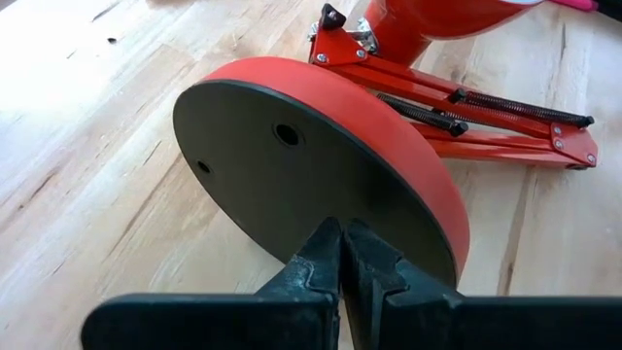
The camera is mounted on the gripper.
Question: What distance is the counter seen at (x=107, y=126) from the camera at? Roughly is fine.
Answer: approximately 24 cm

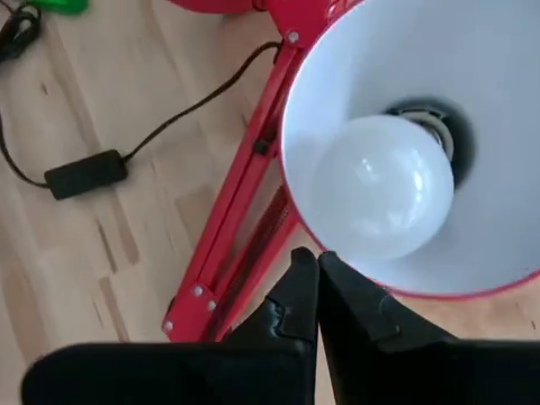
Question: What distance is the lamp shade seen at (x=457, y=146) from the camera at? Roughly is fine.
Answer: approximately 16 cm

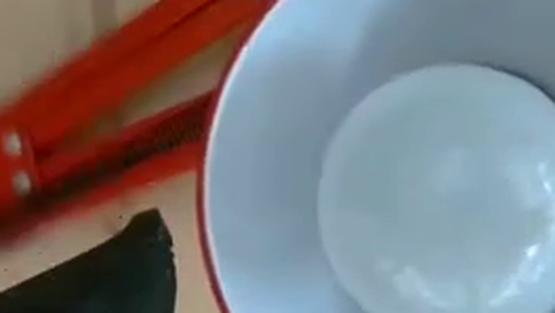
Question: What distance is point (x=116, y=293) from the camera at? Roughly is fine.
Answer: approximately 9 cm

